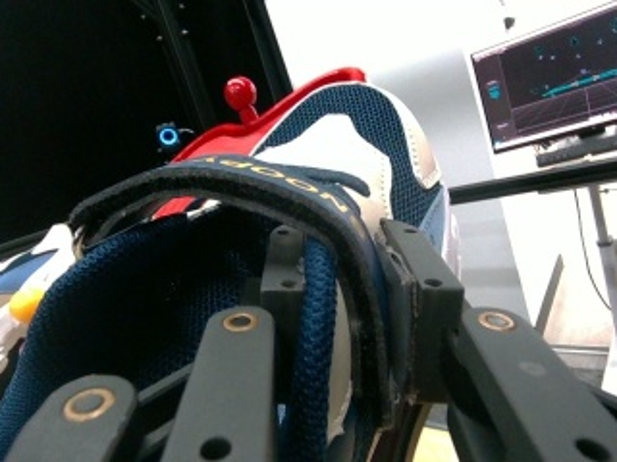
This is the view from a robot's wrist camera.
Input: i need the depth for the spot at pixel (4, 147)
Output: I'd estimate 113.0 cm.
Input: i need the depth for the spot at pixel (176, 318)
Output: I'd estimate 10.7 cm.
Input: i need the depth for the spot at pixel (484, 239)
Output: I'd estimate 162.6 cm.
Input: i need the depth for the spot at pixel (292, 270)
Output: I'd estimate 7.7 cm.
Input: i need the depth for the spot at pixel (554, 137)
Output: I'd estimate 142.4 cm.
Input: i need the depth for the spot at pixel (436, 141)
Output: I'd estimate 161.6 cm.
